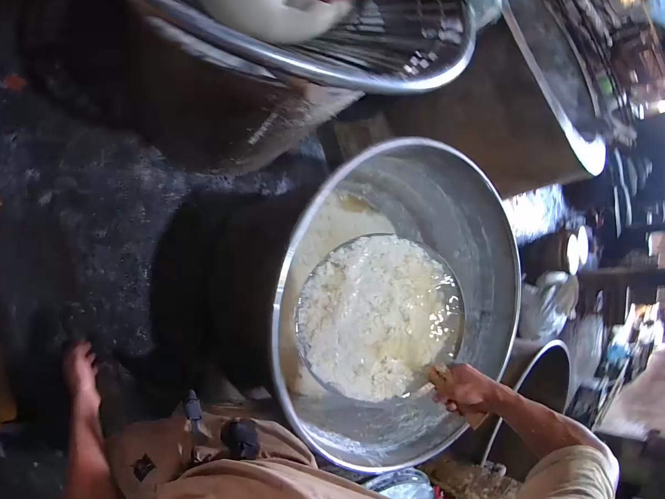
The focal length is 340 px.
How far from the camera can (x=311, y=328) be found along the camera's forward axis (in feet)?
1.73

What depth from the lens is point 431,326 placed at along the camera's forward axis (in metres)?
0.55

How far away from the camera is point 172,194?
3.732 feet

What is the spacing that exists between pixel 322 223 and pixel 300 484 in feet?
3.00

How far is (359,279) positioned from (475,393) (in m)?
0.27

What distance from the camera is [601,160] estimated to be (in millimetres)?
1290

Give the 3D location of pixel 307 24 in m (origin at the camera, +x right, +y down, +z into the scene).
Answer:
(-0.040, -0.472, 0.592)

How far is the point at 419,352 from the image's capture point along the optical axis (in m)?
0.54

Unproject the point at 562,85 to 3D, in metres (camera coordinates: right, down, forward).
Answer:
(1.029, -0.689, 1.077)

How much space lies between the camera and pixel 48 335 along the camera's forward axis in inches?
35.41

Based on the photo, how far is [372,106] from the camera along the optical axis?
4.555 feet

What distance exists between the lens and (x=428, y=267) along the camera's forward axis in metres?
0.56

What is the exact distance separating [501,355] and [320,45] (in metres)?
0.96

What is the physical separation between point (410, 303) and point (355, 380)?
15.4cm

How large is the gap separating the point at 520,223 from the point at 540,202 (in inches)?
17.88

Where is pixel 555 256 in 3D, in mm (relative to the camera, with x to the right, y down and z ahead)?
(1845, 71, 2326)

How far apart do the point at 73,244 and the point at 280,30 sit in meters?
1.00

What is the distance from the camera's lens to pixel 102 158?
3.162 feet
